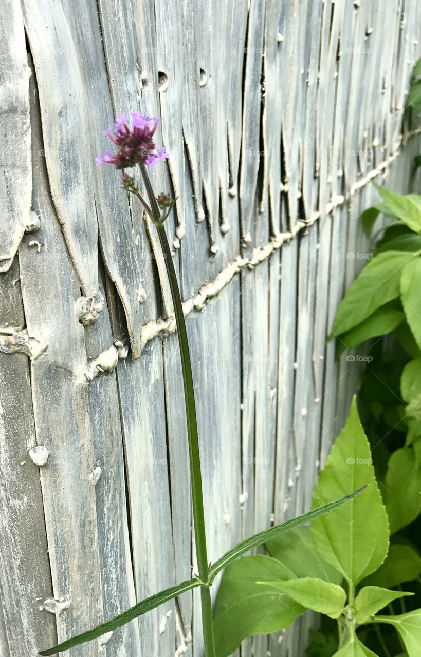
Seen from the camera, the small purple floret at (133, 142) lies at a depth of 12.2 inches.
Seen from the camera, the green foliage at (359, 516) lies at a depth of 19.7 inches.
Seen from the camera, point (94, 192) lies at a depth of 14.1 inches.
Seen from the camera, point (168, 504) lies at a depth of 17.8 inches.
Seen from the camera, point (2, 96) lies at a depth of 12.8 inches.
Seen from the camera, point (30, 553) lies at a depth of 14.8 inches.
